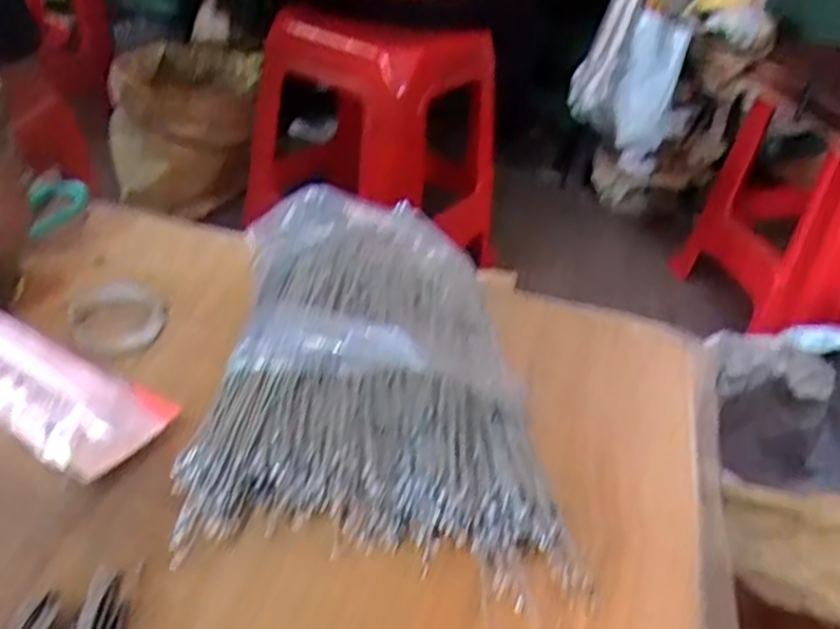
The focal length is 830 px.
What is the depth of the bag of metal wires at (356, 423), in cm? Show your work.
Edges: (275, 206), (585, 590)
Real size ≈ 23.3 cm
Size in pixels = √((585 − 275)² + (590 − 206)²) = 494 px
Distance from the camera = focal length × real size / size in pixels = 830 × 23.3 / 494 = 39.1 cm
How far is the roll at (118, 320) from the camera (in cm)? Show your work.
Edges: (69, 319), (167, 319)
Real size ≈ 5.0 cm
Size in pixels = 167 − 69 = 98 px
Distance from the camera = focal length × real size / size in pixels = 830 × 5.0 / 98 = 42.3 cm
